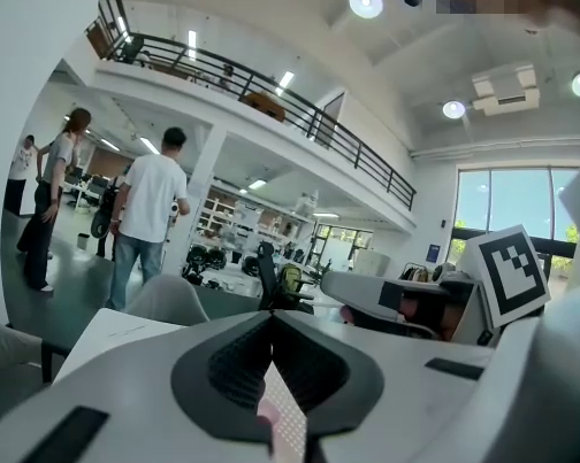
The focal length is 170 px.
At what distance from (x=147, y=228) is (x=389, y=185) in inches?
192.44

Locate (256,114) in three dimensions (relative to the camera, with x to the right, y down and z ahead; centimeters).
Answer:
(-47.2, -174.4, 222.6)

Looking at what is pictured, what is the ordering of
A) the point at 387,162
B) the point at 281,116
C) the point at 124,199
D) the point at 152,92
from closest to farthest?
the point at 124,199 → the point at 152,92 → the point at 281,116 → the point at 387,162

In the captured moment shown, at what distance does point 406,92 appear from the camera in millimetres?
3282

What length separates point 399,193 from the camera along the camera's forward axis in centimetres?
439.4

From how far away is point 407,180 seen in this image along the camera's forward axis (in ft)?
15.19

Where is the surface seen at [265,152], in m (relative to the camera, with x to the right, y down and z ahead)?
(-0.380, -1.271, 2.590)

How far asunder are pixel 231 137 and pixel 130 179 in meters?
1.74

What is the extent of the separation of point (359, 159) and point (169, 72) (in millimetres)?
3989

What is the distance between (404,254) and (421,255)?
0.47 meters

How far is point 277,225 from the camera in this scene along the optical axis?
2.84 metres

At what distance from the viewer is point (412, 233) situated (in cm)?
446.8

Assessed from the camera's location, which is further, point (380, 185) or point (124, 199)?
point (380, 185)

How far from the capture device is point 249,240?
102.24 inches

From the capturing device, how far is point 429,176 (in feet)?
14.38

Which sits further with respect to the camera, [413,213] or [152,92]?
[413,213]

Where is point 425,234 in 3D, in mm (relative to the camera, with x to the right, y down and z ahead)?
(3685, 126, 4189)

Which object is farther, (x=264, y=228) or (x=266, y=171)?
(x=266, y=171)

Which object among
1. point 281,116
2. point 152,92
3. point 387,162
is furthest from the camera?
point 387,162

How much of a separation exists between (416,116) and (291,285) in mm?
5588

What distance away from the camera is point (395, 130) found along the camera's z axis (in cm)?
417.3

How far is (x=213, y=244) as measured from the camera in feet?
7.96

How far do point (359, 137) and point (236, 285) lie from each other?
13.636 ft
